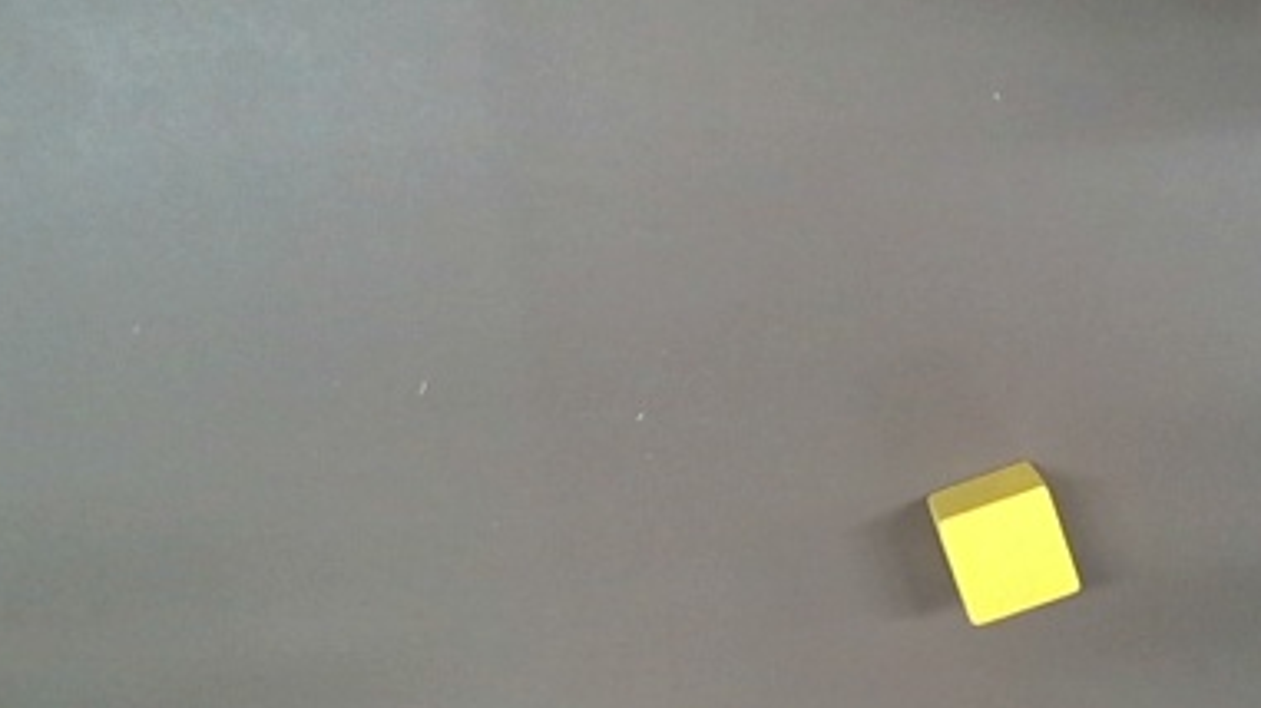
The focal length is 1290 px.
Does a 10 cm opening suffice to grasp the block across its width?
yep
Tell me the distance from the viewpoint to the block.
approximately 54.2 cm
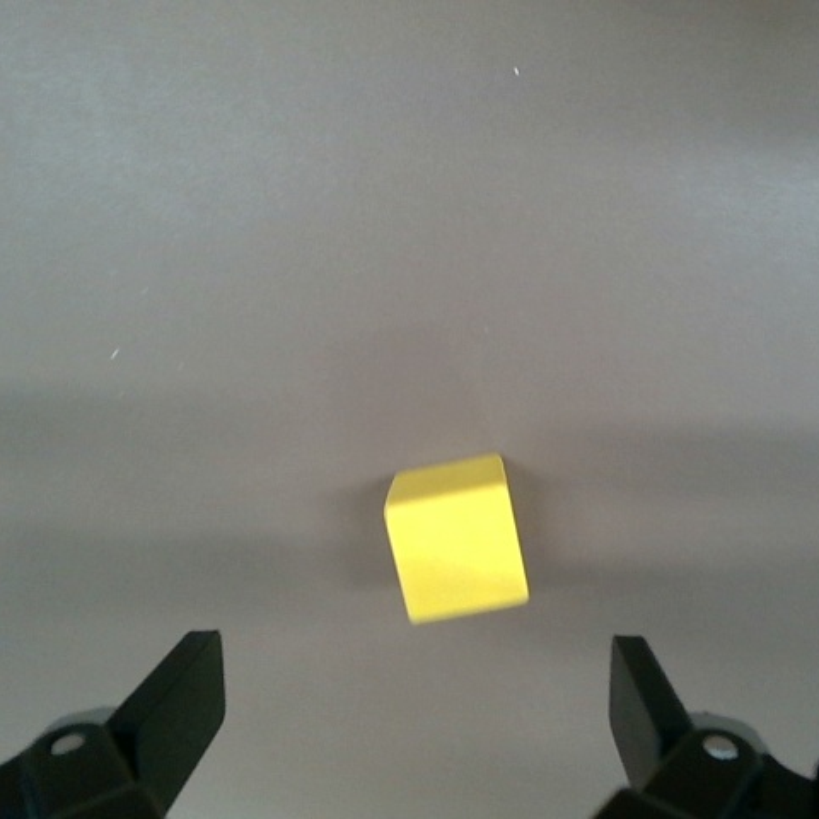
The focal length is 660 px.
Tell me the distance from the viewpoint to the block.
approximately 26.0 cm
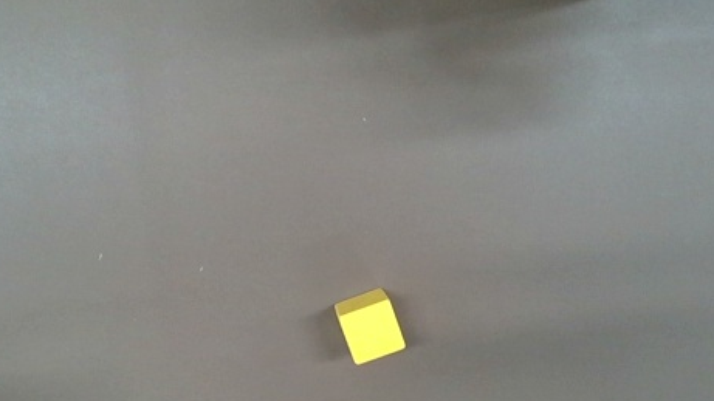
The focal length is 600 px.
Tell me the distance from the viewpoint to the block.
approximately 54.7 cm
